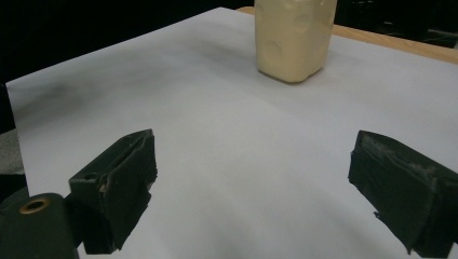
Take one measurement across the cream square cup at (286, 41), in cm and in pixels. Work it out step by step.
Actual size ≈ 9.5 cm
Endpoints: (255, 41), (328, 41)
Size in the image = 328 − 255 = 73 px
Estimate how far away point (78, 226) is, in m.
0.065
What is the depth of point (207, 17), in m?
0.563
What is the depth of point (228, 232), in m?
0.184
